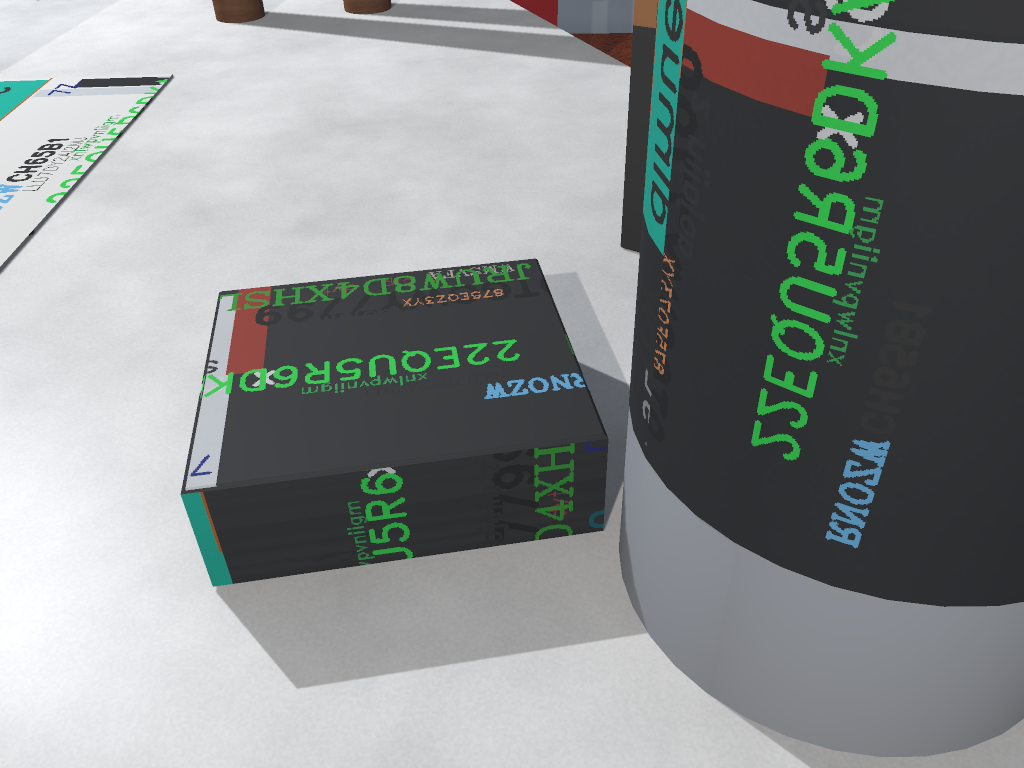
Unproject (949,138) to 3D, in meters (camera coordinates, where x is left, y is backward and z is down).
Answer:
(-0.044, -0.088, -0.025)

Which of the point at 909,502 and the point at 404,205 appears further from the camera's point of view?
the point at 404,205

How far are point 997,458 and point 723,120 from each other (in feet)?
0.18

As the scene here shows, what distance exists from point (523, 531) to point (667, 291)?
0.08 metres

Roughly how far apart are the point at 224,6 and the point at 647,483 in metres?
0.49

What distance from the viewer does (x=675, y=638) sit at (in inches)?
6.33

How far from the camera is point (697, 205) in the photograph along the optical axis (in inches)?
4.54

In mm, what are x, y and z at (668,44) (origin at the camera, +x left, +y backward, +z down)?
(-21, -115, -45)

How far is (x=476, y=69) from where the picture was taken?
45.1 centimetres

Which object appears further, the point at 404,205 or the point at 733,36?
the point at 404,205

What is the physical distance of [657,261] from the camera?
0.430 feet

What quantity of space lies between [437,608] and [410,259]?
0.478 ft

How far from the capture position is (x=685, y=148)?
11.5cm

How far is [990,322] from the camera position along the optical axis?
97 millimetres

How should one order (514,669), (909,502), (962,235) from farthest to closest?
(514,669), (909,502), (962,235)

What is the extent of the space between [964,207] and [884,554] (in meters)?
0.05

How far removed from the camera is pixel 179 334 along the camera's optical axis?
25.9 cm

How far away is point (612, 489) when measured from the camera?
0.20m

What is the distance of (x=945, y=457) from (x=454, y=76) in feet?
1.25

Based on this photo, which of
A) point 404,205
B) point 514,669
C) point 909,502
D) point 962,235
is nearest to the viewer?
point 962,235

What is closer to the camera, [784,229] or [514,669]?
[784,229]

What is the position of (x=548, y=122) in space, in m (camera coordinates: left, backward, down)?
(-0.016, -0.389, -0.116)

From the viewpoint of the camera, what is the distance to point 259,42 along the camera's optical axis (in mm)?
499
